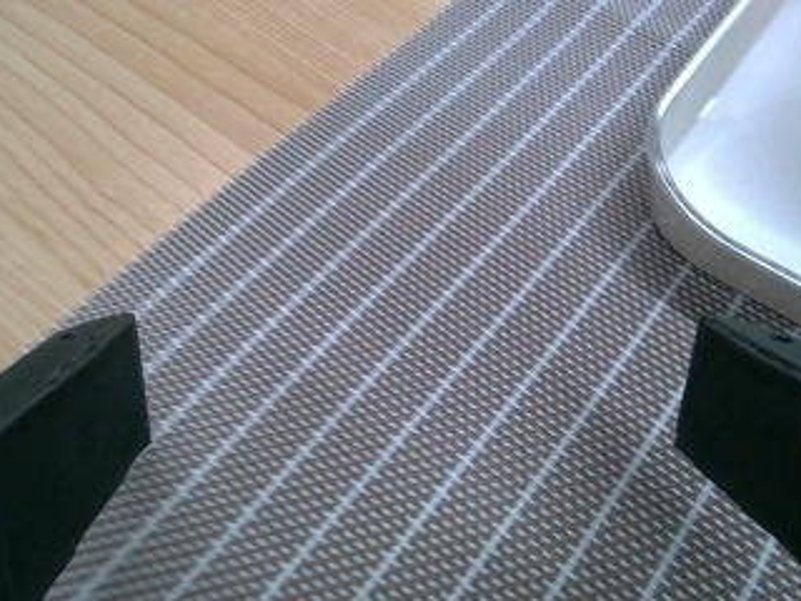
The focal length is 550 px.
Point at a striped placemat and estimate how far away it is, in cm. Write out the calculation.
Position in the image: (434, 329)
Edges: (88, 300), (754, 300)
Size in pixels = 754 - 88 = 666 px
Actual size ≈ 15.3 cm
Depth = focal length · actual size / size in pixels = 550 · 15.3 / 666 = 12.6 cm
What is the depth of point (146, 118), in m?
0.156
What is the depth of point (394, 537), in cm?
10.2
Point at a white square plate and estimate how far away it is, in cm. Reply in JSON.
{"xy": [767, 189], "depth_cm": 13.4}
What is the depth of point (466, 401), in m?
0.114
